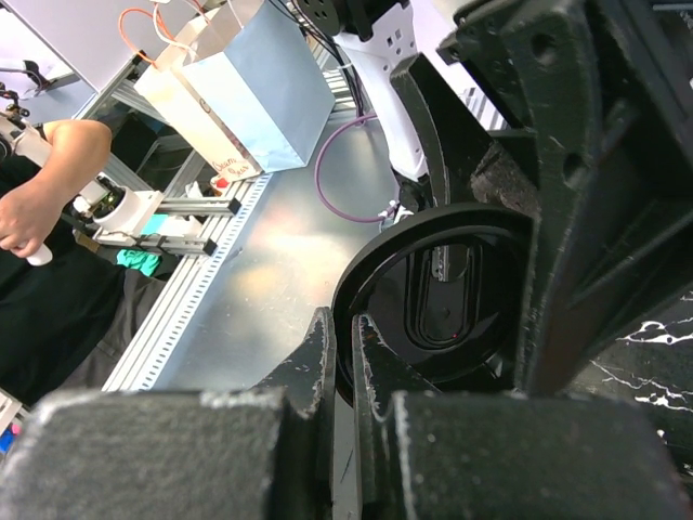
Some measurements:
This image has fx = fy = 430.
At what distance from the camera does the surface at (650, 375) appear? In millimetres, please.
~427 millimetres
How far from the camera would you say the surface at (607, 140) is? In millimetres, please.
~104 millimetres
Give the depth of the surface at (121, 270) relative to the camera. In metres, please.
~1.049 metres
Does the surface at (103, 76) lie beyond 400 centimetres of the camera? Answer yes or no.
No
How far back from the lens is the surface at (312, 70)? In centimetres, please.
~87.5 centimetres
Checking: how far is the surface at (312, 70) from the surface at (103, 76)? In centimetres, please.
~168.3 centimetres
